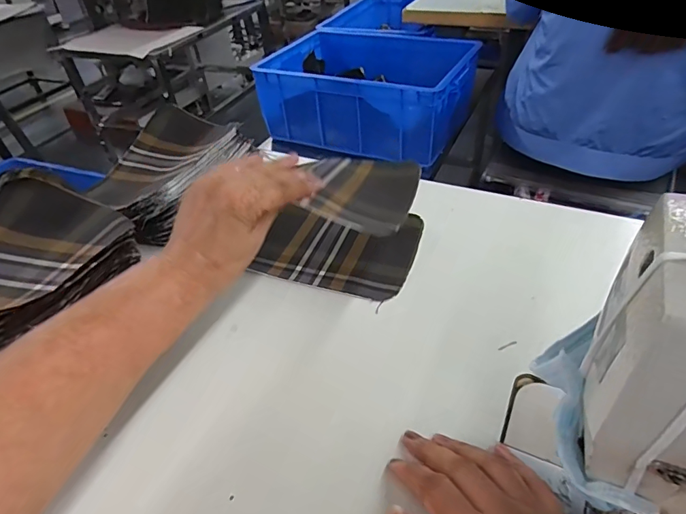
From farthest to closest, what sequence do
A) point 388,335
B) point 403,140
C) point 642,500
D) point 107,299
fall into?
point 403,140, point 388,335, point 107,299, point 642,500

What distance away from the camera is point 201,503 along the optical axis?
11.92 inches

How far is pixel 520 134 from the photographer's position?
3.402 ft

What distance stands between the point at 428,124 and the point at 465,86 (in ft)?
0.712

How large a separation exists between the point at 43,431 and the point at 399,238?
350mm

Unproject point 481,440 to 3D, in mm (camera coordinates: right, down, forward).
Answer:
(98, 130, 318)

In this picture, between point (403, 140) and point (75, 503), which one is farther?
point (403, 140)

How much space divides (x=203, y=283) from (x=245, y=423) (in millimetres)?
114

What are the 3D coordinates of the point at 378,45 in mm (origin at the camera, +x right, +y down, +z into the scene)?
(109, -645, 1371)

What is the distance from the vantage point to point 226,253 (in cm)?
33.8

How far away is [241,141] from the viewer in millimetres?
595

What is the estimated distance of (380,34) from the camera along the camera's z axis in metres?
1.345

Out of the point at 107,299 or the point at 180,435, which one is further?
the point at 180,435

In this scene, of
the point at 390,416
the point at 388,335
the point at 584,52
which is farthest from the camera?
the point at 584,52

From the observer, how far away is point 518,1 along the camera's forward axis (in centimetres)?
106.1

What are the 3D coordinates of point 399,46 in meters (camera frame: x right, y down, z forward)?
(0.169, -0.633, 1.352)

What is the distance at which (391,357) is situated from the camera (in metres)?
0.381

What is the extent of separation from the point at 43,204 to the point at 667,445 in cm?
48.1

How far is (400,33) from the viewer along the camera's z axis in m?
1.367

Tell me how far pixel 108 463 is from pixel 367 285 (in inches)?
10.20

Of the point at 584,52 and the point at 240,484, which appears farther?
the point at 584,52

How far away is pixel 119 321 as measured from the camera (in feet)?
0.951

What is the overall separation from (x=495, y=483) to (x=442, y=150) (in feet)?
3.247
